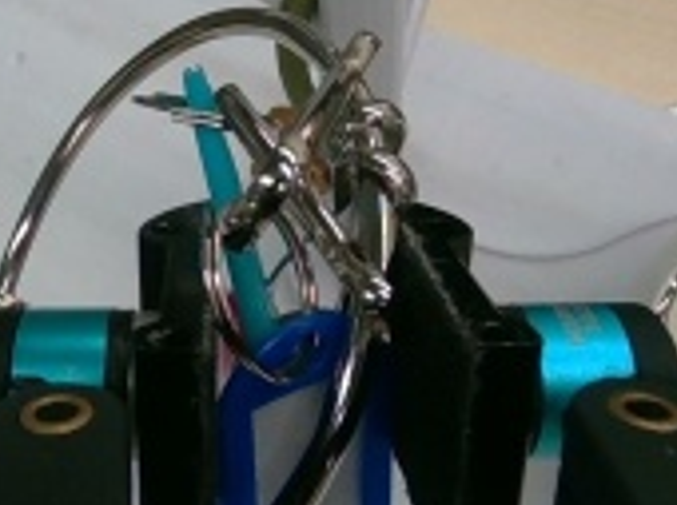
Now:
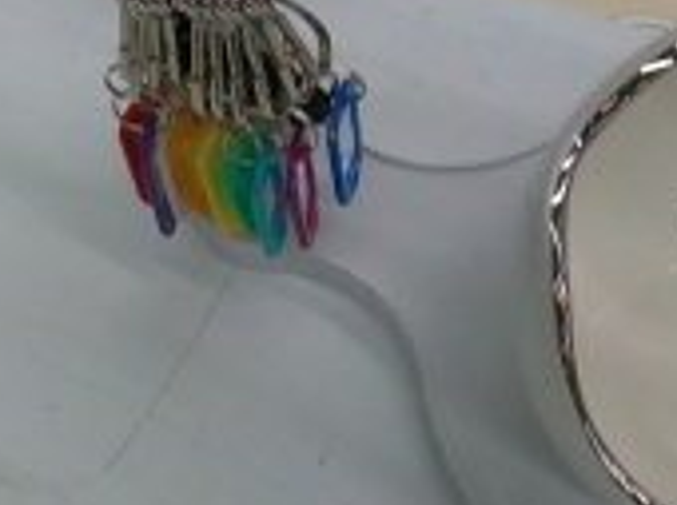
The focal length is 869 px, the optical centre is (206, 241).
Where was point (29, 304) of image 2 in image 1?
hidden
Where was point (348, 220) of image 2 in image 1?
hidden
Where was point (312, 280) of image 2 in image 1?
hidden
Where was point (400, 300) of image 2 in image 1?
hidden
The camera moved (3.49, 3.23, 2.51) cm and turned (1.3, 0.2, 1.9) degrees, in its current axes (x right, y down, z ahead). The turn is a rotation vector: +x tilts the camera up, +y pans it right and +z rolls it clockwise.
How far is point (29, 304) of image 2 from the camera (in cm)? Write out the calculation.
Match in image 1: hidden, so can't triangulate
Depth by eye: about 29.9 cm
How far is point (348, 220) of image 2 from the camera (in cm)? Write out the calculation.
Match in image 1: hidden, so can't triangulate
Depth by eye: about 27.7 cm
